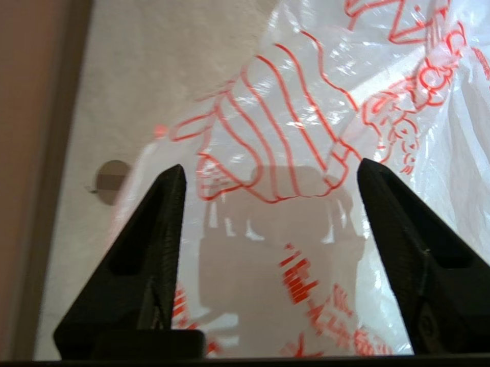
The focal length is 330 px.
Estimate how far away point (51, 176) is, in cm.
42.5
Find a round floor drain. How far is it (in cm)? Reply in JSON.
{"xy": [113, 171], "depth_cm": 40.6}
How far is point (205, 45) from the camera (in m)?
0.391
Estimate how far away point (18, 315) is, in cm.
41.2
